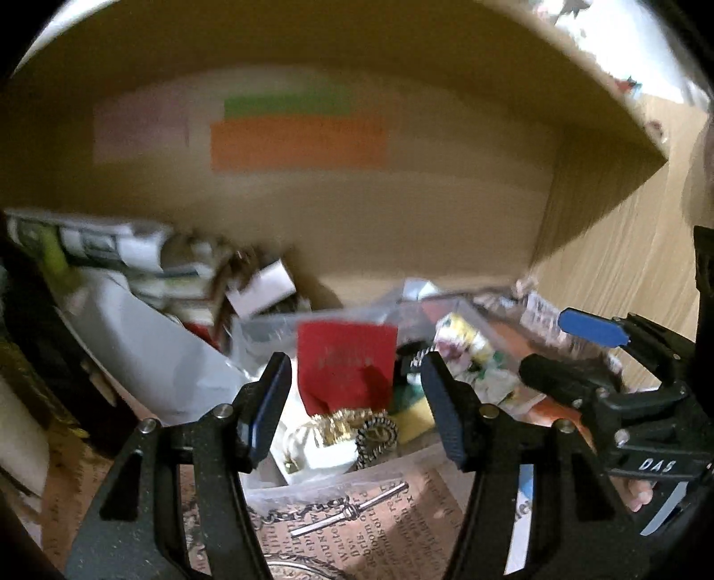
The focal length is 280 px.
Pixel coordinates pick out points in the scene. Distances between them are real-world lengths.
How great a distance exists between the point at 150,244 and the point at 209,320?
0.323 feet

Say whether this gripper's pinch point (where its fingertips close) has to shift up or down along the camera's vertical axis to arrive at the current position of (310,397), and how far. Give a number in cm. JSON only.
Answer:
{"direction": "down", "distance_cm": 4.1}

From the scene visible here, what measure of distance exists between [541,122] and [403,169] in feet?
0.839

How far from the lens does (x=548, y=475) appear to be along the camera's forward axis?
0.159ft

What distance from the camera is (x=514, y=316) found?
42.2 centimetres

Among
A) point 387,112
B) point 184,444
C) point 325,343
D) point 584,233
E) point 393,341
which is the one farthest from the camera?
point 584,233

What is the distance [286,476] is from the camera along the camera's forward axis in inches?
6.15

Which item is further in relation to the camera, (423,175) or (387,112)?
(423,175)

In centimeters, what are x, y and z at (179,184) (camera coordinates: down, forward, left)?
(-12.3, 25.5, 20.8)

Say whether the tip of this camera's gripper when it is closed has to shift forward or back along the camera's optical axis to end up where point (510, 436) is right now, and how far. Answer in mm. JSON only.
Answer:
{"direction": "back", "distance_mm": 69}

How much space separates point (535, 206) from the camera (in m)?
0.385

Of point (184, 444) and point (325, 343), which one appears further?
point (325, 343)

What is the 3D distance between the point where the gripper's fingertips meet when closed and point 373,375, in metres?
0.081

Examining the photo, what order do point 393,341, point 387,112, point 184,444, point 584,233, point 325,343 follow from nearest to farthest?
1. point 184,444
2. point 325,343
3. point 393,341
4. point 387,112
5. point 584,233

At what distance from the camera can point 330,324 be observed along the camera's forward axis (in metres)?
0.200

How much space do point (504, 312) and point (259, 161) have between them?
1.464 feet

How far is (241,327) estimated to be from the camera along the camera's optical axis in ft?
0.756

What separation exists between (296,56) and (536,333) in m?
0.503

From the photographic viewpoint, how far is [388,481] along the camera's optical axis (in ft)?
0.602

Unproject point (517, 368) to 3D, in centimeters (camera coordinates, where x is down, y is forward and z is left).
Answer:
(7.6, 22.4, -15.4)

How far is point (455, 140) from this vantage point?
30.5 centimetres

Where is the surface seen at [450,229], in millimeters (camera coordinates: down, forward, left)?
(-87, 377, -135)

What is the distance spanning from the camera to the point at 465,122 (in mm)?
292

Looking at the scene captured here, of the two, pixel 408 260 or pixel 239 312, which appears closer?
pixel 239 312

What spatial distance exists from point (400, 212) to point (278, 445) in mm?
300

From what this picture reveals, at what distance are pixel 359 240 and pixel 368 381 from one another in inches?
8.01

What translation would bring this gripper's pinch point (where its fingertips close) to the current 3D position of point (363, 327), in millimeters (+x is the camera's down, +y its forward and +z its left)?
(-6, 79, -5)
